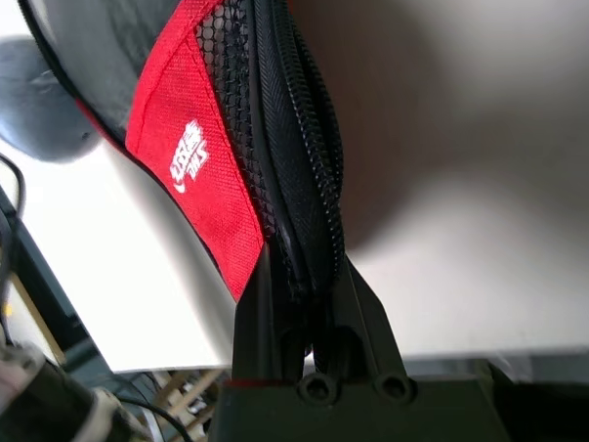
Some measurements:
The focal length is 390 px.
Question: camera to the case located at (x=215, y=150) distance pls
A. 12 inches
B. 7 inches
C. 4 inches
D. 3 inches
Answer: C.

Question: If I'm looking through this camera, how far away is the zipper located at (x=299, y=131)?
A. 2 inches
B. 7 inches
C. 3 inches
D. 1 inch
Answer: C.

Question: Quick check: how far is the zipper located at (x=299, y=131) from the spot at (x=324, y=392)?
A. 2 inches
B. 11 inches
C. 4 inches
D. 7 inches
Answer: A.

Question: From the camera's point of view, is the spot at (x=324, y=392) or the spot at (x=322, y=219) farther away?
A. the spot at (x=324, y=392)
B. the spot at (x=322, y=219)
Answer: B.

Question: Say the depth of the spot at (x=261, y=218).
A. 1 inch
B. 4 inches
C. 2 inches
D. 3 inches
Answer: B.

